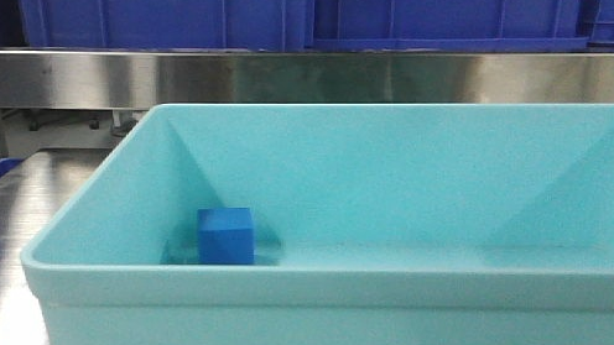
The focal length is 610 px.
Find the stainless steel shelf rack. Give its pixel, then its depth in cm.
(36, 80), 63.4 cm
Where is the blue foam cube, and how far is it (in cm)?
(227, 235), 37.6 cm
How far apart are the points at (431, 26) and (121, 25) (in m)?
0.387
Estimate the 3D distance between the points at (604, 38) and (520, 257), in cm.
52.3
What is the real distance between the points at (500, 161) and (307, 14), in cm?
36.6
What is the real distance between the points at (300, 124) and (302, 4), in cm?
33.5
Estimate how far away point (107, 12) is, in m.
0.687
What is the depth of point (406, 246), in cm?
42.9
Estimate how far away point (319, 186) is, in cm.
42.1
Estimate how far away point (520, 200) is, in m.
0.420
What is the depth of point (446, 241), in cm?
43.0
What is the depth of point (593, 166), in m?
0.411
